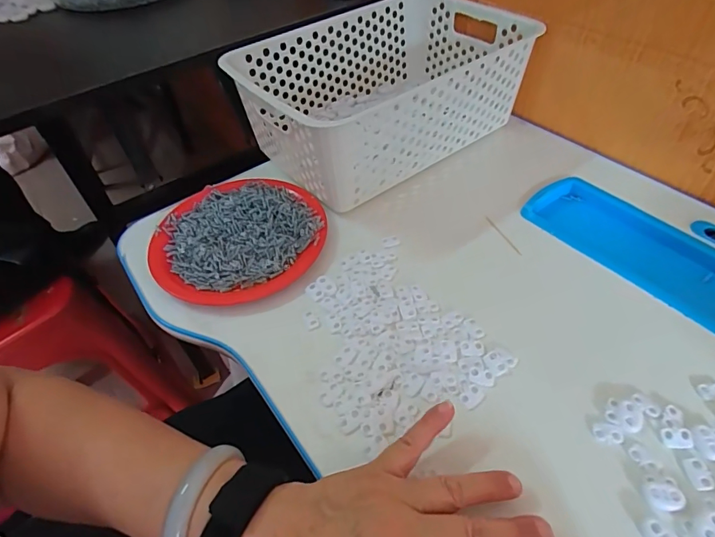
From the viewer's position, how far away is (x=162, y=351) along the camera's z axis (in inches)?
37.98

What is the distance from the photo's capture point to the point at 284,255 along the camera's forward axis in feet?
1.346

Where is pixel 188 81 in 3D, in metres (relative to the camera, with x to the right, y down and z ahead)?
(-0.560, -0.617, 1.433)

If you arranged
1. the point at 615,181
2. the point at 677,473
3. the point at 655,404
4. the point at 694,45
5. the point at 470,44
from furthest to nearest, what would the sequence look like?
the point at 470,44 > the point at 615,181 > the point at 694,45 > the point at 655,404 > the point at 677,473

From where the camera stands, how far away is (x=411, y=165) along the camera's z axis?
46.2 centimetres

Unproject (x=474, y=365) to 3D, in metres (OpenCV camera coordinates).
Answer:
(0.087, 0.072, 0.326)

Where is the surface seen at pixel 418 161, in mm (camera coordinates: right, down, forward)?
(65, -115, 468)

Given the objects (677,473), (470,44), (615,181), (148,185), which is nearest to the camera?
(677,473)

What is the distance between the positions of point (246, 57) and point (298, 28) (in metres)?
0.073

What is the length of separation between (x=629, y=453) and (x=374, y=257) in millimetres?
239

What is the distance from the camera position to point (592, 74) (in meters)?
0.449

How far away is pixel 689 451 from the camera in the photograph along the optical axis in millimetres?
277

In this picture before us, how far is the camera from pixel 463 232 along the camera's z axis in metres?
0.423

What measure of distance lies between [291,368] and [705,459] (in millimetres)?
279

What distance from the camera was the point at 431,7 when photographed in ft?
1.818

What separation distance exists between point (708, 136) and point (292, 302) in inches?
15.86

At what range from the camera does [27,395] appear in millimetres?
287

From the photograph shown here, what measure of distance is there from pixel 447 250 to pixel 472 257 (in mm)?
23

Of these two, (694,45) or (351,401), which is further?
(694,45)

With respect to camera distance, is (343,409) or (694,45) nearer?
(343,409)

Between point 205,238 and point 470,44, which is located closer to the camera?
point 205,238

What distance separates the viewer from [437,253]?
40.6cm

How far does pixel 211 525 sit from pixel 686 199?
48.9cm
